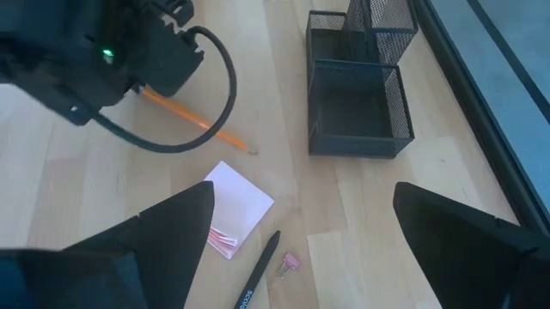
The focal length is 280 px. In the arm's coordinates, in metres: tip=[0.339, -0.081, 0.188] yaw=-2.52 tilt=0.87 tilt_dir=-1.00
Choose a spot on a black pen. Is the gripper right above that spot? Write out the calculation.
Black pen: at (262, 261)
Spot straight below the gripper: (273, 265)
Offset right in the image ≈ -0.011 m
Offset up in the image ≈ 0.003 m
Image right, in the arm's axes = (cos(yaw), sin(yaw)) = (cos(-2.52), sin(-2.52)) = (-0.813, -0.582)
Image up, in the arm's axes = (-sin(yaw), cos(yaw)) = (0.582, -0.813)
Move = offset right × image right + offset up × image up = -0.011 × (-0.813, -0.582) + 0.003 × (0.582, -0.813) = (0.011, 0.004) m
Target = tip + move = (0.339, -0.081) + (0.011, 0.004) = (0.350, -0.077) m
Length of the move = √(0.011² + 0.004²) = 0.012 m
Lined up (within 0.02 m)? 0.012 < 0.02, so yes
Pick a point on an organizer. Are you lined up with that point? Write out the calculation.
Organizer: at (361, 95)
Spot straight below the gripper: (273, 265)
Offset right in the image ≈ 0.115 m
Offset up in the image ≈ 0.213 m
Image right, in the arm's axes = (cos(yaw), sin(yaw)) = (cos(-2.52), sin(-2.52)) = (-0.813, -0.582)
Image up, in the arm's axes = (-sin(yaw), cos(yaw)) = (0.582, -0.813)
Move = offset right × image right + offset up × image up = 0.115 × (-0.813, -0.582) + 0.213 × (0.582, -0.813) = (0.030, -0.240) m
Target = tip + move = (0.339, -0.081) + (0.030, -0.240) = (0.369, -0.321) m
Length of the move = √(0.030² + (-0.240)²) = 0.242 m
Lined up (within 0.02 m)? 0.242 ≥ 0.02, so no
